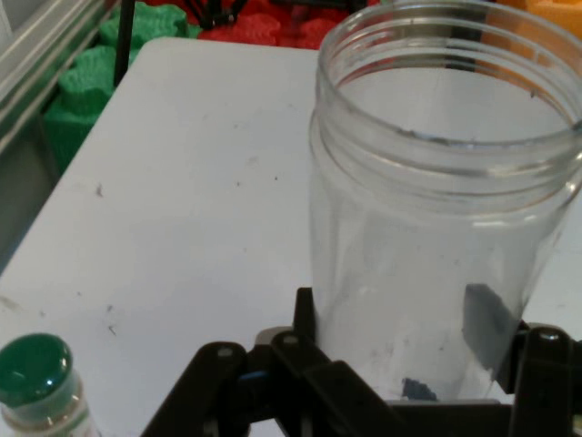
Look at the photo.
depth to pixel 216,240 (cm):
45.8
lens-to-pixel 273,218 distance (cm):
47.9
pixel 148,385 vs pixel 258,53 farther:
pixel 258,53
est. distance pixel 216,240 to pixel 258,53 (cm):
32.8
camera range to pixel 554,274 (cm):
44.2
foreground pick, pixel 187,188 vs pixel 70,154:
pixel 187,188
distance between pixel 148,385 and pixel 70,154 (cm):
50.1
